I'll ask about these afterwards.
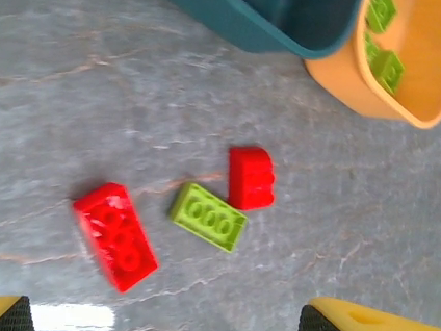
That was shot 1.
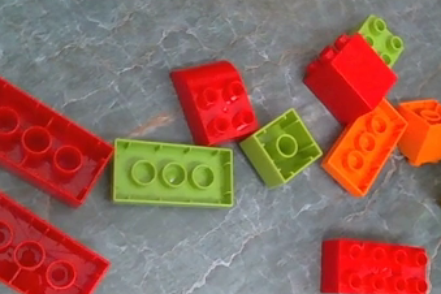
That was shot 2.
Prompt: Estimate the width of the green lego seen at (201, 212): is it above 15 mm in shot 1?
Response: Yes

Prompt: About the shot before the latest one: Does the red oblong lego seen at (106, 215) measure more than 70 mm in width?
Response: No

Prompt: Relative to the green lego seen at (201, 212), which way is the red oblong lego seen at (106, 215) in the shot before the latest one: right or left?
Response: left

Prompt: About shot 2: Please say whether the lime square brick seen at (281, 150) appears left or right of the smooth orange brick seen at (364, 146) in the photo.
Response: left

